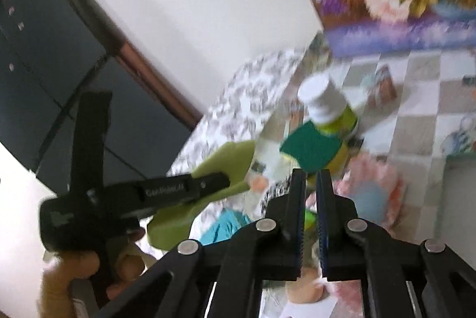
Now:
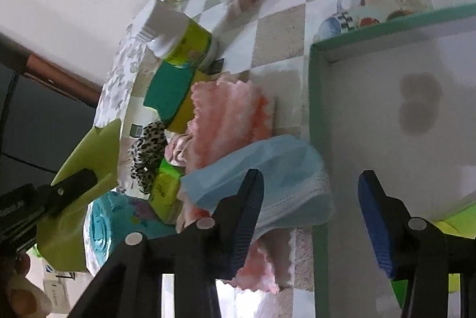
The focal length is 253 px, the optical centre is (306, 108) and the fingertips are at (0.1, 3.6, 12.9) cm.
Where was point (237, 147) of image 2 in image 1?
[378, 211]
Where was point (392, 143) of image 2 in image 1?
out of view
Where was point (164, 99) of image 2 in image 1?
[307, 156]
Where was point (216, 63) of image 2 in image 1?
[356, 140]
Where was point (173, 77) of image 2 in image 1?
[318, 141]
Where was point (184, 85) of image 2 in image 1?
[330, 151]
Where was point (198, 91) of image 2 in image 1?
[357, 164]
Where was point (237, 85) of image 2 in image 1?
[385, 168]
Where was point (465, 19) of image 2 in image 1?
out of view
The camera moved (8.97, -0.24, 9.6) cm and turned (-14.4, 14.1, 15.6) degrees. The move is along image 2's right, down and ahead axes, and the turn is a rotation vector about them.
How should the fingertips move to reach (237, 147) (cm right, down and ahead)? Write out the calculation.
Match in image 1: (378, 211)
Lens distortion: too large to triangulate
Estimated depth ≈ 19.7 cm
Right of the camera ≈ -5.6 cm
Down from the camera ≈ 3.1 cm
Offset = (right, down, depth) − fingertips = (-5.6, 3.1, 19.7) − (0.1, 3.6, 12.9) = (-5.7, -0.5, 6.8) cm
Between the fingers? no
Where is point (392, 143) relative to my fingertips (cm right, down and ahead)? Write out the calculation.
Match in image 1: out of view, so can't triangulate
Estimated depth ≈ 16.7 cm
Right of the camera ≈ 5.9 cm
Down from the camera ≈ 2.4 cm
Offset = (right, down, depth) − fingertips = (5.9, 2.4, 16.7) − (0.1, 3.6, 12.9) = (5.8, -1.2, 3.8) cm
Between the fingers? no
